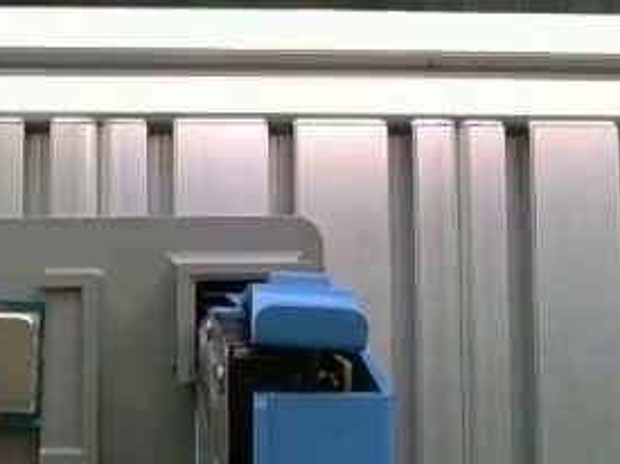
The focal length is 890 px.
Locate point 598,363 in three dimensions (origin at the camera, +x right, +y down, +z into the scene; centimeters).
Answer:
(9.5, 4.3, 30.5)

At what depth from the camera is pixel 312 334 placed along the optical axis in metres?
0.13

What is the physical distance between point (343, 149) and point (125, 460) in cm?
12.1

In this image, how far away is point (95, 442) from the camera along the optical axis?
264mm

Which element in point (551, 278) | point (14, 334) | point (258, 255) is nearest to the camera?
point (14, 334)

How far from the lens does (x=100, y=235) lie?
0.27m

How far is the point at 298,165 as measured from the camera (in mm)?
292

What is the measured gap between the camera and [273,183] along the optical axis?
293 millimetres

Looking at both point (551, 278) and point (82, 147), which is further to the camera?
point (551, 278)

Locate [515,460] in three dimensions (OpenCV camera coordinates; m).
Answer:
(0.067, 0.075, 0.302)

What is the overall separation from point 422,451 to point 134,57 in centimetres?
15.9

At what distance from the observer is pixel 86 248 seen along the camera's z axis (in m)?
0.27

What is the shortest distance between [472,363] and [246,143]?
0.338 feet

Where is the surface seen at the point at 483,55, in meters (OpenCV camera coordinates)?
(0.057, -0.059, 0.303)

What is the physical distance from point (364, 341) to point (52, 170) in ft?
0.57

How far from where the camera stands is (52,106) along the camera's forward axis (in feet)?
0.92

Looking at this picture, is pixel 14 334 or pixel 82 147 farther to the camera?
pixel 82 147

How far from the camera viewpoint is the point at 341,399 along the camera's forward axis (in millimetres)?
128

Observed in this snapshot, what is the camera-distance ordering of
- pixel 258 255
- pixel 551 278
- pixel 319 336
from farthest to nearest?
pixel 551 278 > pixel 258 255 > pixel 319 336

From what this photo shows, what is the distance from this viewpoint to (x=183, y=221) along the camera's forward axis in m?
0.28

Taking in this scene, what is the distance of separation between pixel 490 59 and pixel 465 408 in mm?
116

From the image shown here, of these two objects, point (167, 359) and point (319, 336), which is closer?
point (319, 336)

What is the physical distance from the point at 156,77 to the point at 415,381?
0.428ft
